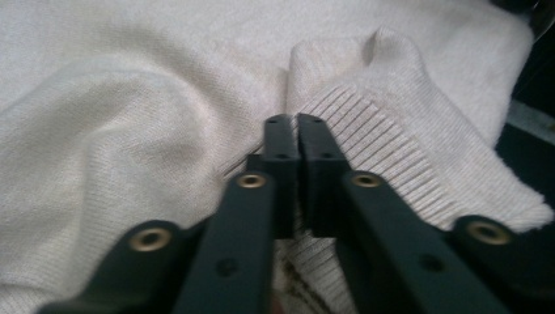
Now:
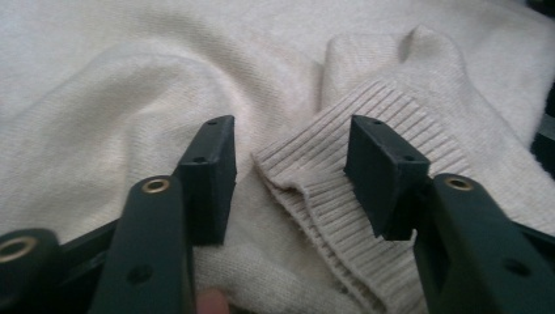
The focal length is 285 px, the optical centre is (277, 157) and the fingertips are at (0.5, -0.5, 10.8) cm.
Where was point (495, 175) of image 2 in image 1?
[457, 174]
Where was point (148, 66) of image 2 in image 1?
[105, 83]
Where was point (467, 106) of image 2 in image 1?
[427, 106]
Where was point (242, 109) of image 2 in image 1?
[208, 121]
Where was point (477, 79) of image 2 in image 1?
[444, 77]
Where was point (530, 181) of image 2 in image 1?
[491, 178]
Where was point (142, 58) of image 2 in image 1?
[98, 75]
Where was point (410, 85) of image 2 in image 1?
[369, 88]
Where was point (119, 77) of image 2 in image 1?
[73, 96]
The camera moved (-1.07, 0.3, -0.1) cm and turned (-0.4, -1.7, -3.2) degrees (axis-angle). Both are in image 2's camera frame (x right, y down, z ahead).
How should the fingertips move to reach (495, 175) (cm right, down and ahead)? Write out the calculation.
Same point in image 1: (457, 174)
Lens distortion: small
With the camera's turn undone = (457, 174) rotated by (0.4, 1.7, 3.2) degrees = (468, 183)
Parallax in x = 468 − 495 = -27 px
Pixels from centre = 468 − 277 = 191 px
Depth = (focal length × move right − pixels from centre × move ahead) / parallax = (285 × (-1.07) − 191 × (-0.1)) / (-27) = (-304.95 − (-19.1)) / (-27) = -285.85 / (-27) = 10.6 cm
Right of the camera = (x − centre x) × depth / focal length = (495 − 277) × 10.6 / 285 = 8.1 cm
Down from the camera = (y − centre y) × depth / focal length = (175 − 157) × 10.6 / 285 = 0.7 cm
From the fingertips = (right, down, depth) − fingertips = (8.1, 0.7, 10.6) − (0.5, -0.5, 10.8) = (7.6, 1.2, -0.2) cm
Between the fingers? no
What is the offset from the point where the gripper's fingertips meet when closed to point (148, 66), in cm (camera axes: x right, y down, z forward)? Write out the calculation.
Same point in image 1: (105, 83)
Lens distortion: small
With the camera's turn undone = (105, 83) rotated by (0.4, 1.7, 3.2) degrees = (120, 73)
Parallax in x = 120 − 148 = -28 px
Pixels from centre = 120 − 277 = -157 px
Depth = (focal length × move right − pixels from centre × move ahead) / parallax = (285 × (-1.07) − (-157) × (-0.1)) / (-28) = (-304.95 − 15.7) / (-28) = -320.65 / (-28) = 11.5 cm
Right of the camera = (x − centre x) × depth / focal length = (148 − 277) × 11.5 / 285 = -5.2 cm
Down from the camera = (y − centre y) × depth / focal length = (66 − 157) × 11.5 / 285 = -3.7 cm
From the fingertips = (right, down, depth) − fingertips = (-5.2, -3.7, 11.5) − (0.5, -0.5, 10.8) = (-5.7, -3.2, 0.7) cm
Between the fingers? no
